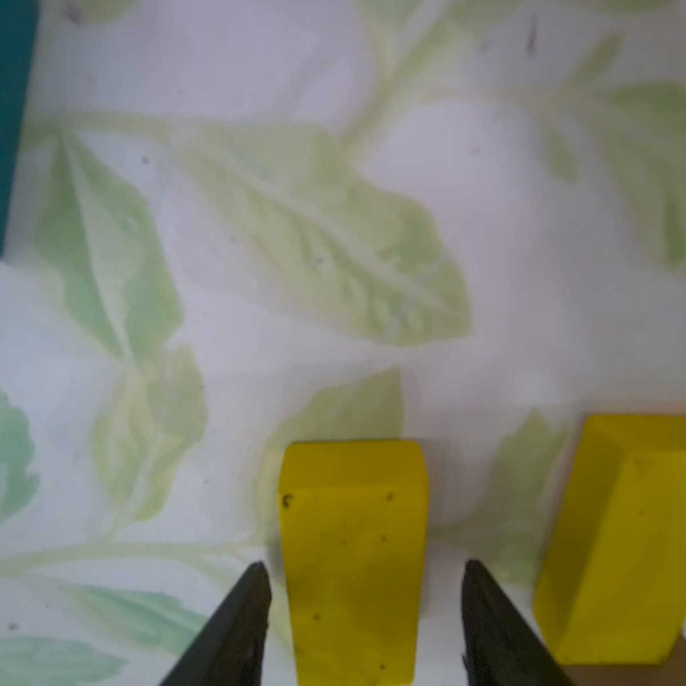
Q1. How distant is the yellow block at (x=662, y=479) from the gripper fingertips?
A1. about 6.8 cm

